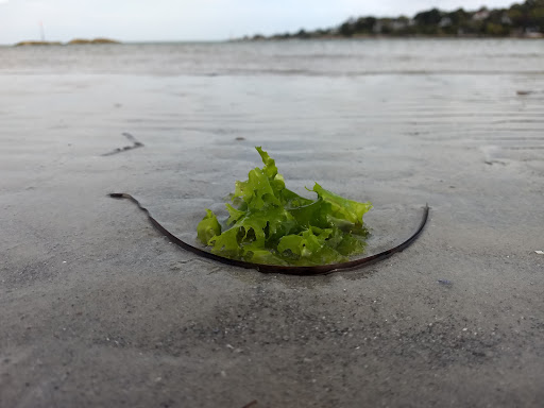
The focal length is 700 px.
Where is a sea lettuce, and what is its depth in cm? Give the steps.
Pixel: (284, 223)
Edges: (203, 219), (367, 232)
Size in the image = √((367 - 203)² + (232 - 219)²) = 165 px
True size ≈ 11.8 cm
Depth = focal length × true size / size in the image = 700 × 11.8 / 165 = 50.1 cm
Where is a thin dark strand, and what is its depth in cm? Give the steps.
Pixel: (281, 269)
Edges: (112, 196), (414, 240)
Size in the image = √((414 - 112)² + (240 - 196)²) = 305 px
True size ≈ 20.5 cm
Depth = focal length × true size / size in the image = 700 × 20.5 / 305 = 47.0 cm
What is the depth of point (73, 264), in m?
0.486
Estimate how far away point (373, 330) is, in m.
0.415
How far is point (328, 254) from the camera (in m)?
0.489
